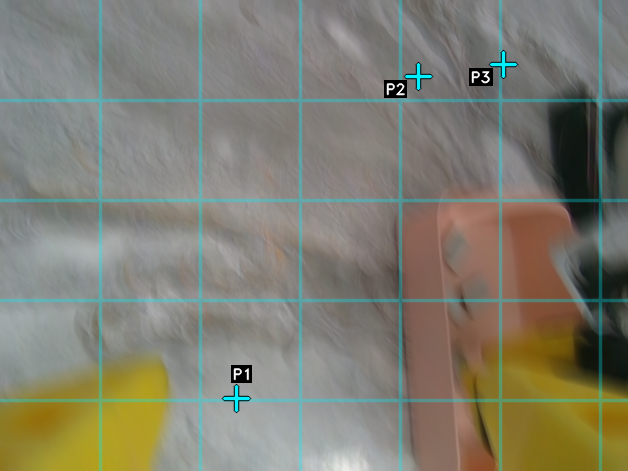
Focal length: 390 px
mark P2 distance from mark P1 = 24.1 centimeters
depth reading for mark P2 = 27.5 centimeters
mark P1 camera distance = 19.1 centimeters
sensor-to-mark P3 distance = 32.5 centimeters
